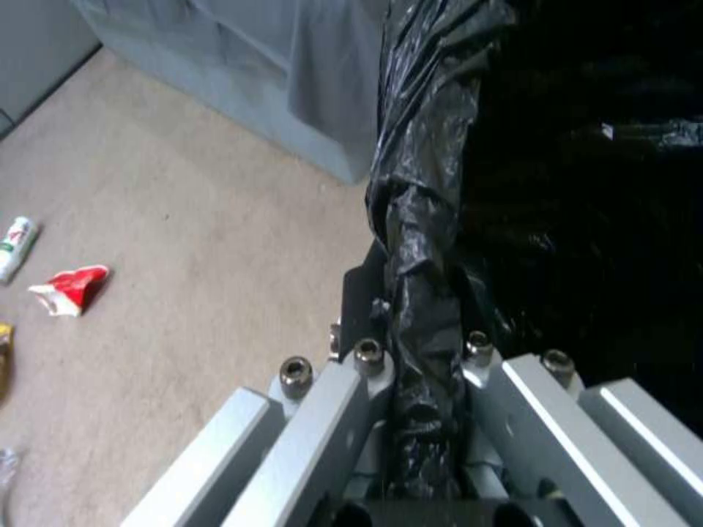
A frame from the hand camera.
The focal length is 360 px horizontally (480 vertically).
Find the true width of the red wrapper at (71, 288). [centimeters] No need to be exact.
9 cm
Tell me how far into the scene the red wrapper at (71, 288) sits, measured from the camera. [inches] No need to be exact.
28 in
